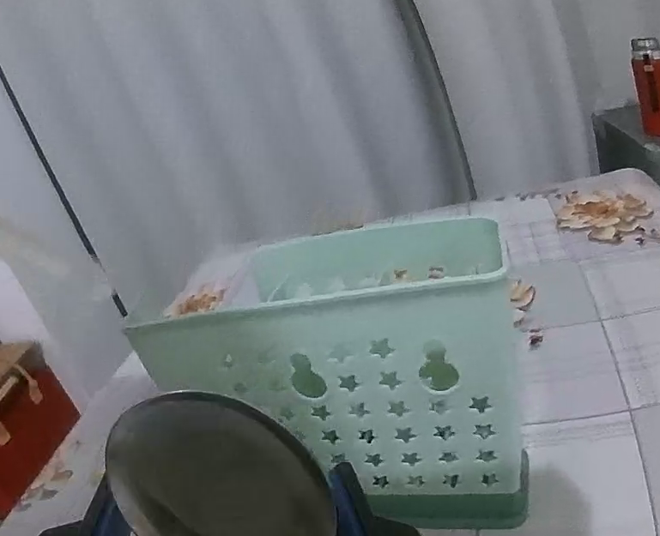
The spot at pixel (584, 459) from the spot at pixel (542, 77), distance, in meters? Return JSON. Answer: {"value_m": 0.932}
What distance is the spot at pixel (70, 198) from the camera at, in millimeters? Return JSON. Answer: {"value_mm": 1292}
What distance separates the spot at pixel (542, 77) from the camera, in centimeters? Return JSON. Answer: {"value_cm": 98.5}
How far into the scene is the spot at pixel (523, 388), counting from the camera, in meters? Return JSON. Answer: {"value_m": 0.329}
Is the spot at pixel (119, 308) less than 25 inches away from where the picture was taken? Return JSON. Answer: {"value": false}
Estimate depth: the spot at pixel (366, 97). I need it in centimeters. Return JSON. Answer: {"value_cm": 109.9}
